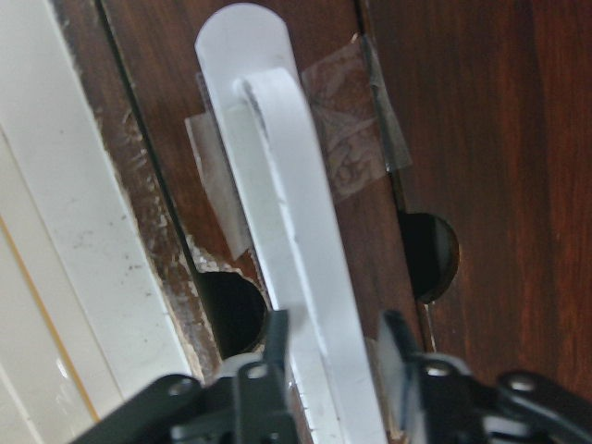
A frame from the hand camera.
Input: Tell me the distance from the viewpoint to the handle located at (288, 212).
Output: 12.0 centimeters
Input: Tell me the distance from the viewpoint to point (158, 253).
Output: 14.6 centimeters
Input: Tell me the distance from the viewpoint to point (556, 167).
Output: 17.2 centimeters
